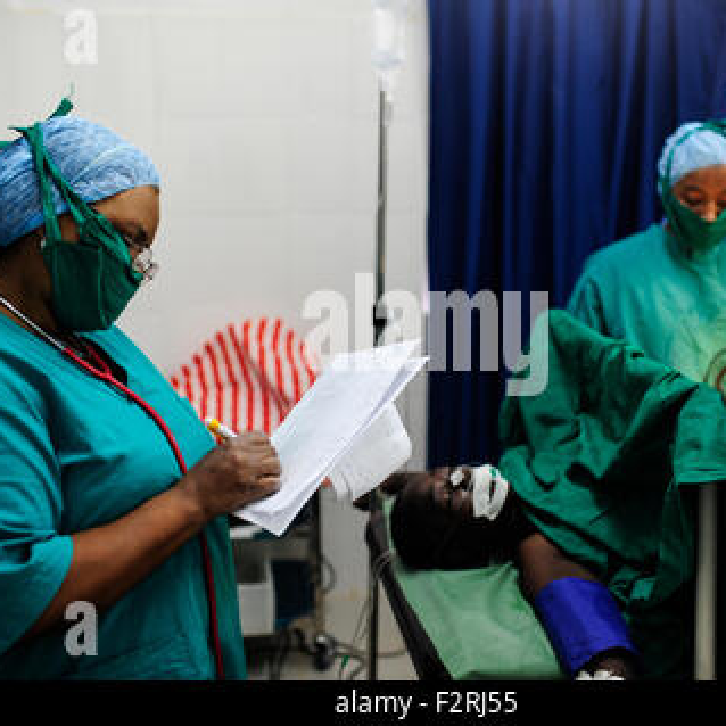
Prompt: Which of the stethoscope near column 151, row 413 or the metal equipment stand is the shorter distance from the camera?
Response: The stethoscope

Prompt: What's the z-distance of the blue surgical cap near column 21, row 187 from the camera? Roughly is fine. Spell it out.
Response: One hundred forty-eight centimetres

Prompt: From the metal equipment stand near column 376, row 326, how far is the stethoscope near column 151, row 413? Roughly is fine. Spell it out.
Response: One hundred fifteen centimetres

